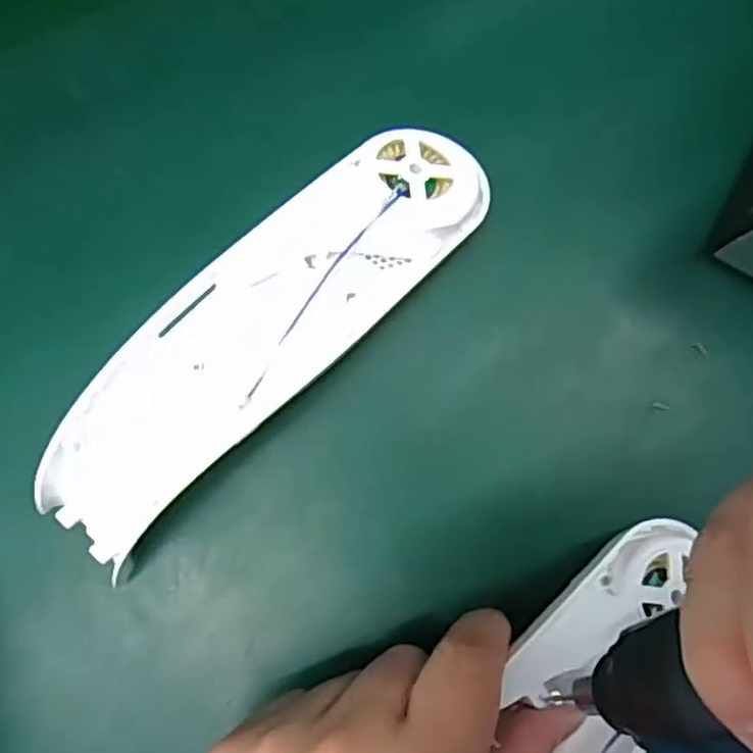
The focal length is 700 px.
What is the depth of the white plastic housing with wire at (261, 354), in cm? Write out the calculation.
Edges: (58, 522), (450, 140)
Physical size ≈ 19.1 cm
Size in the image = √((450 − 58)² + (522 − 140)²) = 547 px
Depth = focal length × physical size / size in the image = 700 × 19.1 / 547 = 24.4 cm
